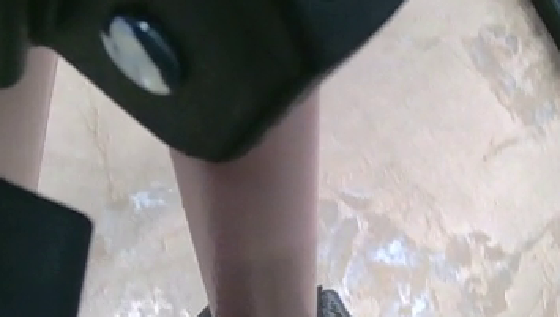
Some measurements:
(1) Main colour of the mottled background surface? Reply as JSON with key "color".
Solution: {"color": "beige"}
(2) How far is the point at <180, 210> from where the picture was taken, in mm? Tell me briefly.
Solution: Maybe 334 mm.
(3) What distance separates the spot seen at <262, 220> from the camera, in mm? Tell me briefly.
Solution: Depth: 74 mm.
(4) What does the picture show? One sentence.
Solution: A blurry close-up of a dark part with a shiny round disc above a pinkish tapered post, against a mottled beige surface.
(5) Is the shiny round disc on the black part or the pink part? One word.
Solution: Black
